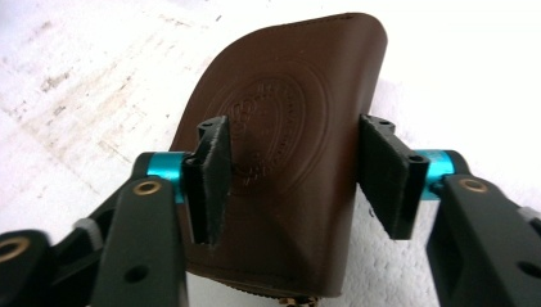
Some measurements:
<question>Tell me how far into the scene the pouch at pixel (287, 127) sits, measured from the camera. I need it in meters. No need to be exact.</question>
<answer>0.10 m</answer>
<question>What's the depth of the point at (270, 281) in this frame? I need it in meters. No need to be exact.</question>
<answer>0.09 m</answer>
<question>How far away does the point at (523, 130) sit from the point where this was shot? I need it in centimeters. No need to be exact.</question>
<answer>12 cm</answer>
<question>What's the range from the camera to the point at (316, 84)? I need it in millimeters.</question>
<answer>103 mm</answer>
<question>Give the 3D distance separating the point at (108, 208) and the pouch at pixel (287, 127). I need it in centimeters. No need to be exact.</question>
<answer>6 cm</answer>
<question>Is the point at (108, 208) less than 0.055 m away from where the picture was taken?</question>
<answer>no</answer>
